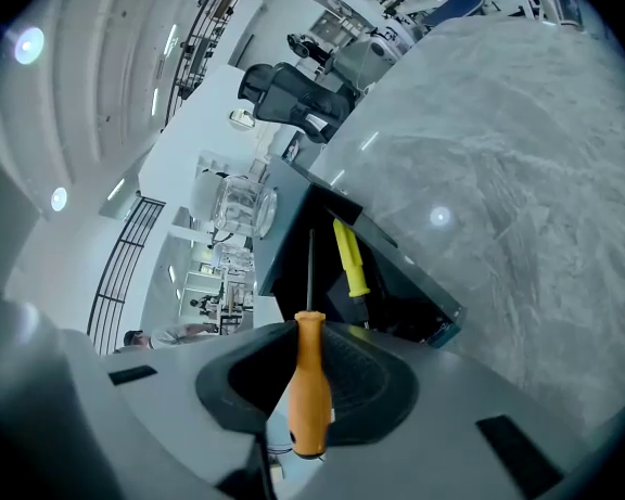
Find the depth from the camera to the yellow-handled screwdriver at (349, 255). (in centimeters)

14.7

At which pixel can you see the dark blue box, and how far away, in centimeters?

(285, 240), 16.1 cm

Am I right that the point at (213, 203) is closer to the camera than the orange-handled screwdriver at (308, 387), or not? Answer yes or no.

No

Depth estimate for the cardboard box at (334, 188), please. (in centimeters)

Not found

